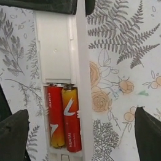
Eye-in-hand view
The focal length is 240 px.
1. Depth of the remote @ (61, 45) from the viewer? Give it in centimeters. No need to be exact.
15 centimeters
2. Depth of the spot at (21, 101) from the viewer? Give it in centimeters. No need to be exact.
33 centimeters
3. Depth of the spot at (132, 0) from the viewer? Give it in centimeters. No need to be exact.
33 centimeters
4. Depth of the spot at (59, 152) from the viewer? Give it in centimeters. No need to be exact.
16 centimeters
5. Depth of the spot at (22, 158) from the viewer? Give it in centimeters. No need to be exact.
13 centimeters
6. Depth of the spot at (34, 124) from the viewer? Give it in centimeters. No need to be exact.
32 centimeters
